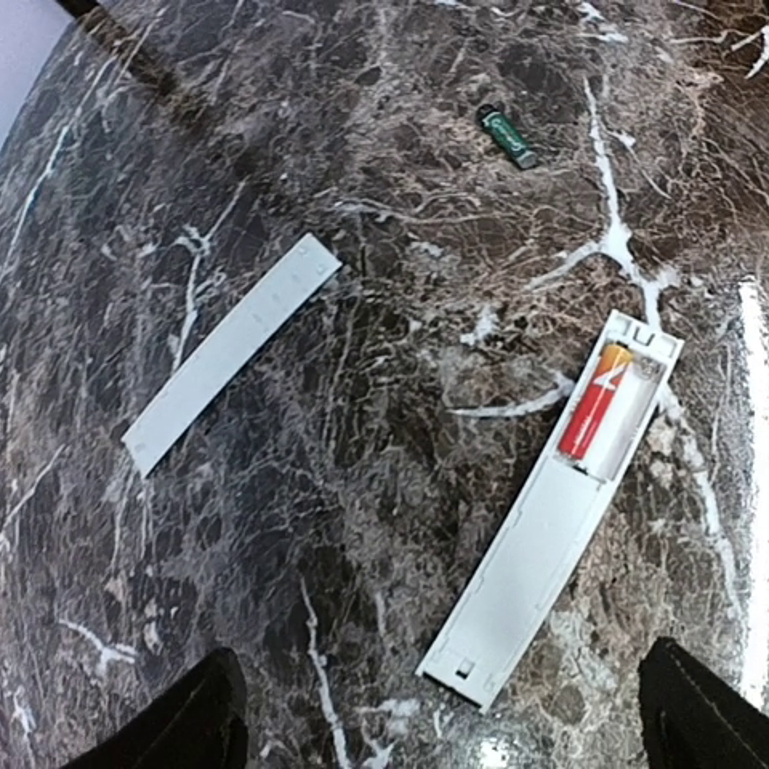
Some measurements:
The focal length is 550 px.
- How far are the fingers' ends from the red battery at (614,359)? [cm] Format: JSON
- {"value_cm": 13.0}
- How far apart are the fingertips and the green battery at (494,120)? [cm] Format: JSON
- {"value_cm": 23.9}
